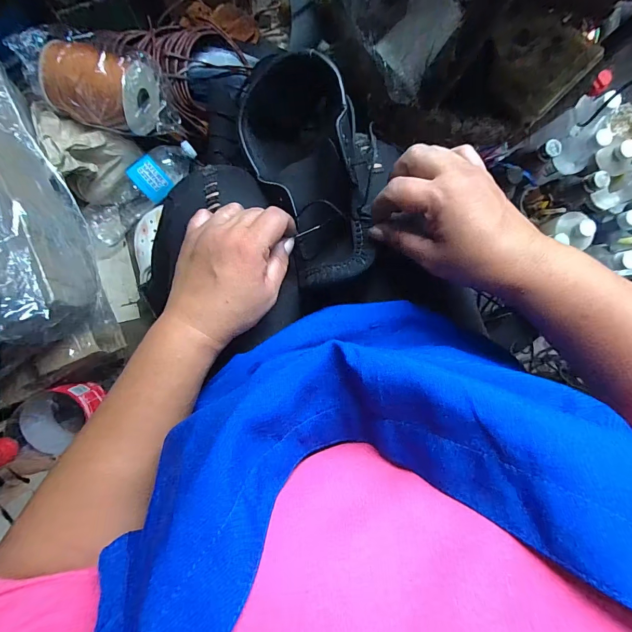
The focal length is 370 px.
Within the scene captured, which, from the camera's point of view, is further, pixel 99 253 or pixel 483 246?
pixel 99 253

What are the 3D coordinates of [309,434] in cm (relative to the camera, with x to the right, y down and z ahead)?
(-0.3, 6.2, 19.1)

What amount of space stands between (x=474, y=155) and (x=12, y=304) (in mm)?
429

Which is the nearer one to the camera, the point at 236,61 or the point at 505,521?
the point at 505,521

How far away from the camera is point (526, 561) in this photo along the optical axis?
0.133 m

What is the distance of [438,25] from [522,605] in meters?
0.518

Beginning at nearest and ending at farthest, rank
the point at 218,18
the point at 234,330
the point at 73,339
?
the point at 234,330
the point at 73,339
the point at 218,18

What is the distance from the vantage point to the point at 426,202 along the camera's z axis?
9.92 inches

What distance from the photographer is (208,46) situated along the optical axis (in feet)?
2.266

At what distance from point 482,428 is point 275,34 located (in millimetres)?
882

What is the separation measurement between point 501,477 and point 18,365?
0.581 metres

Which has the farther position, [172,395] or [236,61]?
[236,61]

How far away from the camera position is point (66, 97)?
1.851 feet

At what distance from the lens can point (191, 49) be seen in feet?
2.180

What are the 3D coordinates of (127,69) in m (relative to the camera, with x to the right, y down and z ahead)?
(-0.277, -0.362, 0.536)

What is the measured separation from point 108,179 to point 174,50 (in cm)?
25.0

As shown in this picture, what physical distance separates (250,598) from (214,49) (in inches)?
33.37

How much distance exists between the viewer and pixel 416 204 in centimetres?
25.7

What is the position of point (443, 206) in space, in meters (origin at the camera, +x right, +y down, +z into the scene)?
(0.085, -0.074, 0.246)

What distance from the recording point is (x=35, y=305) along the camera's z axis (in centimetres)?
35.5

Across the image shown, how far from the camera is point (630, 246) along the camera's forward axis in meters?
0.786

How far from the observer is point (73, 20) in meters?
0.652

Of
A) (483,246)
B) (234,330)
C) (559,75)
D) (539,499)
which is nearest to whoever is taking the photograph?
(539,499)
